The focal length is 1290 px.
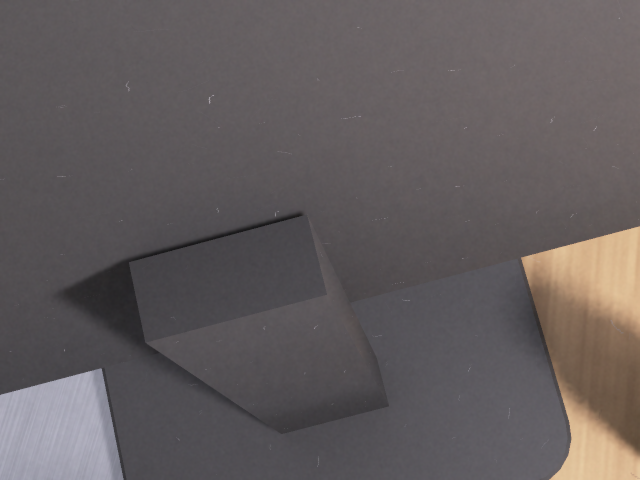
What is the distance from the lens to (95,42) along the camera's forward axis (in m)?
0.245

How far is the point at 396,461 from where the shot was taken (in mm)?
626

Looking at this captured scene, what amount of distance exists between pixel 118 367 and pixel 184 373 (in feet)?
0.113

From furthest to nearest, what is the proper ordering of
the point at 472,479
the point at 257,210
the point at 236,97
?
the point at 472,479 → the point at 257,210 → the point at 236,97

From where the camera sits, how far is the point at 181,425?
2.109 ft

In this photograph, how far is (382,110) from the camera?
317 millimetres

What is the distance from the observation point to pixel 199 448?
639 mm

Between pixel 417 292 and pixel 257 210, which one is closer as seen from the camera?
pixel 257 210

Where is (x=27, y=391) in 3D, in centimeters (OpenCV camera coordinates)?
(-15.2, 7.9, 66.7)

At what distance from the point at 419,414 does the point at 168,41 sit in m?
0.406

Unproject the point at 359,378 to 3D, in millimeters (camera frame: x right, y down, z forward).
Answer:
(16, 57, 530)

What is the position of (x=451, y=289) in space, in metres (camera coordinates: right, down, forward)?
(0.066, 0.025, 0.643)

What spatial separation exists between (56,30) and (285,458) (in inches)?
16.66

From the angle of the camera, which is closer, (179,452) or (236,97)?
(236,97)

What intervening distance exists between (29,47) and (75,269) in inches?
5.88

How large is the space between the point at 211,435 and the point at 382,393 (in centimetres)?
10.0

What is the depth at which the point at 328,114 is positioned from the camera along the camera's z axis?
0.310 metres

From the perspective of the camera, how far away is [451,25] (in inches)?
10.93

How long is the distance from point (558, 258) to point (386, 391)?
0.365ft

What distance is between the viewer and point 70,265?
1.237ft

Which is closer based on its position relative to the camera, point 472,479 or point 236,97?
point 236,97

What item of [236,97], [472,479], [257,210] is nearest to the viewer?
[236,97]

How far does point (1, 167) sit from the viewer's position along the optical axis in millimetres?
293
